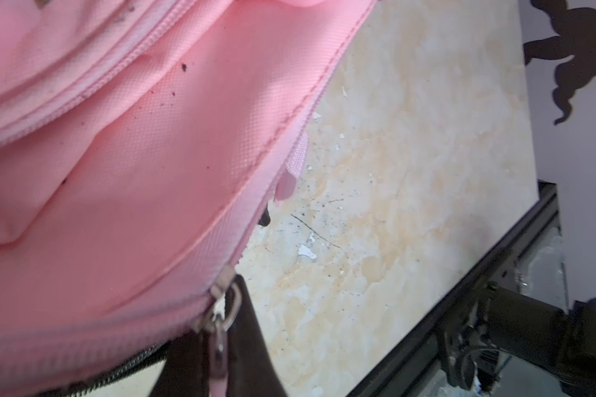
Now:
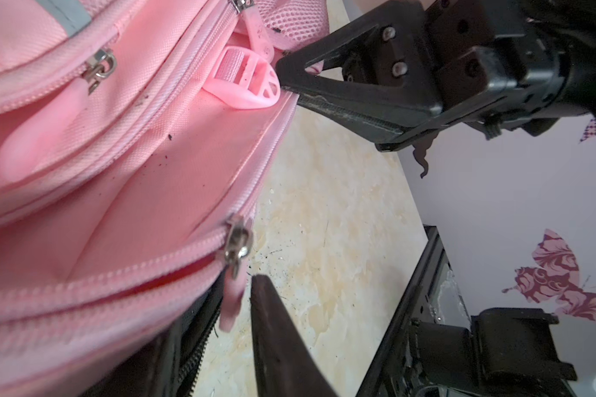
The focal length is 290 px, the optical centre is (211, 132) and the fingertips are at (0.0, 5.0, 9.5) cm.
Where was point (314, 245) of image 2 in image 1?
[384, 196]
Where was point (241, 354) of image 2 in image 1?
[283, 292]
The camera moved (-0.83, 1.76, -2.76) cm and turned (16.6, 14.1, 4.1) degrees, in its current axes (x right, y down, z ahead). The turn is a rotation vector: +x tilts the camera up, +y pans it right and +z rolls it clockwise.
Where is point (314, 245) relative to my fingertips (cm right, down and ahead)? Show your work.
In image 1: (384, 196)
Lens distortion: small, but non-square pixels can throw off triangulation
Depth by eye ≈ 31.8 cm
Right of the camera ≈ 11.4 cm
Down from the camera ≈ 11.6 cm
From the fingertips = (right, down, depth) - fingertips = (11.4, 11.6, 31.8) - (0.0, 5.0, 9.5) = (11.4, 6.6, 22.3) cm
If I closed now, would that point be between the fingertips? no
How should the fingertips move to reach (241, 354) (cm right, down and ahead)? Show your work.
In image 1: (283, 292)
Lens distortion: small
Corrected for the turn = (283, 292) rotated by (-16.6, -14.1, -4.1) degrees = (235, 412)
Disparity in y = 412 - 354 = 58 px
Pixels from centre = 412 - 132 = 280 px
Depth = (focal length * move down - pixels from centre * move ahead) / disparity = (290 * 1.76 - 280 * (-2.76)) / 58 = (510.4 - (-772.8)) / 58 = 1283.2 / 58 = 22.1 cm
Right of the camera ≈ 2.3 cm
Down from the camera ≈ 15.9 cm
From the fingertips = (right, down, depth) - fingertips = (2.3, 15.9, 22.1) - (0.0, 5.0, 9.5) = (2.3, 10.9, 12.6) cm
If I closed now, would that point be between the fingertips? no
